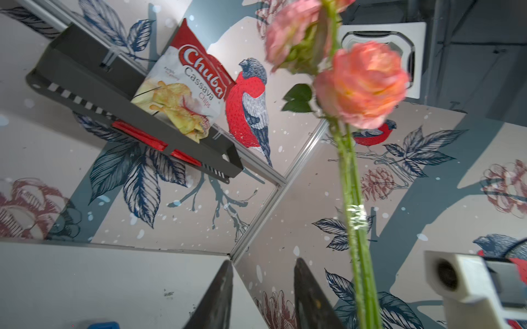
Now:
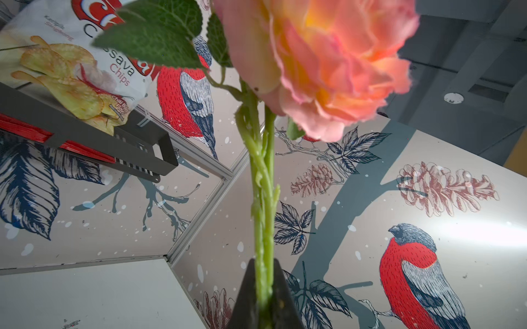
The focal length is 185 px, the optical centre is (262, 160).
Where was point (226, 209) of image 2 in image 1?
[280, 214]
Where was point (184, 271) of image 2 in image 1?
[244, 270]
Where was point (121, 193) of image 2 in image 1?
[198, 195]
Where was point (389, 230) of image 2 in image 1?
[475, 242]
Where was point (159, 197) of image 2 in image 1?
[225, 200]
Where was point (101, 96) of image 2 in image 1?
[194, 117]
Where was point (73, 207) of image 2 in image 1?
[168, 204]
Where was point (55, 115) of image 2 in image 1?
[171, 132]
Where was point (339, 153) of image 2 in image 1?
[401, 155]
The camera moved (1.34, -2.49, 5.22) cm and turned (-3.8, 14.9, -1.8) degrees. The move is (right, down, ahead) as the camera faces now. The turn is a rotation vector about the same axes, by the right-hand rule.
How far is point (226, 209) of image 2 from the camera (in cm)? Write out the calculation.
Match in image 1: (280, 214)
Lens distortion: small
Without the rotation = (280, 214) rotated by (3.8, -14.9, 1.8) degrees = (230, 201)
Shift in y = 201 − 209 = -8 px, too small to triangulate
Estimated depth ≈ 82.5 cm
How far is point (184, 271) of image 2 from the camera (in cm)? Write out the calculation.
Match in image 1: (244, 270)
Lens distortion: small, but non-square pixels can throw off triangulation
Estimated depth ≈ 79.8 cm
